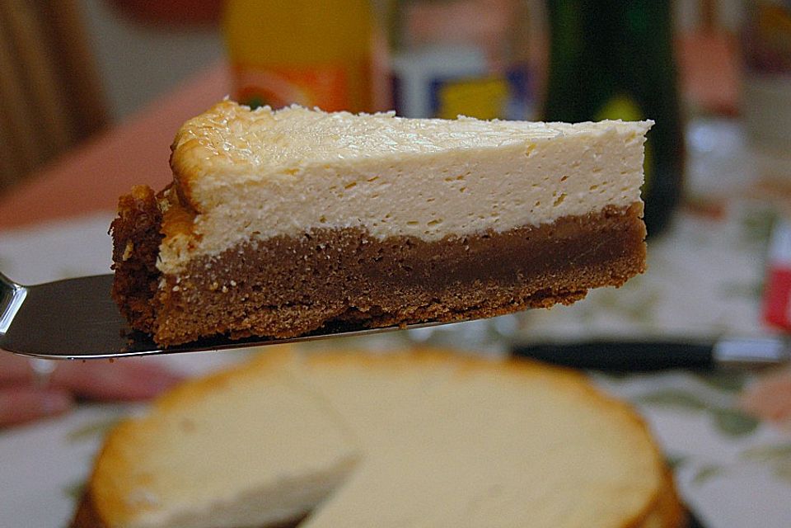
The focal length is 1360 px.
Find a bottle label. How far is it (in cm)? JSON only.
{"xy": [456, 85], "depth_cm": 69.1}
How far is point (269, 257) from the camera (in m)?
0.393
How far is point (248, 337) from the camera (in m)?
0.403
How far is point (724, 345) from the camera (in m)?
0.570
